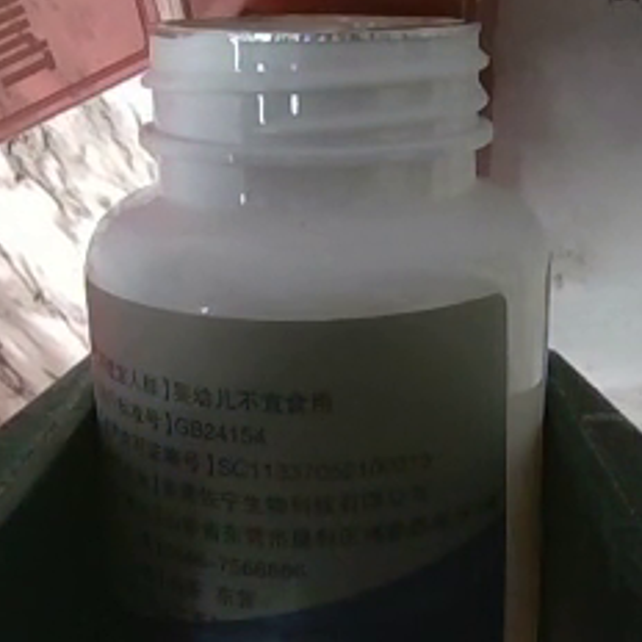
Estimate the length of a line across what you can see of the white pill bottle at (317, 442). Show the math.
True span: about 4.4 cm
Edge pixels: (103, 442), (540, 442)
Apparent span = 540 - 103 = 437 px
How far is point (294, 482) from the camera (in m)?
0.10
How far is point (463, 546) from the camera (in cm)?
10.7
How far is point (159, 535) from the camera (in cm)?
10.8
